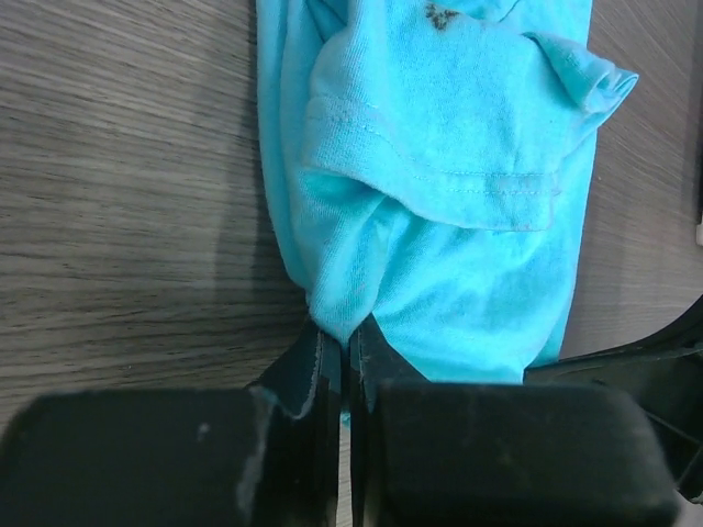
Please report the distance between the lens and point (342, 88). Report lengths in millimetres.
The depth is 118 mm.
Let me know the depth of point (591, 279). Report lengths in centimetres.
The depth is 29.6 cm.
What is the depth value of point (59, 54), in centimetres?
Somewhere near 10.2 cm.
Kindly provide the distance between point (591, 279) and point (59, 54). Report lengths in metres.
That's roughly 0.310 m.
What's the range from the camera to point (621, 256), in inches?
Its depth is about 12.9 in.
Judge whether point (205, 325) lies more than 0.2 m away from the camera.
nope
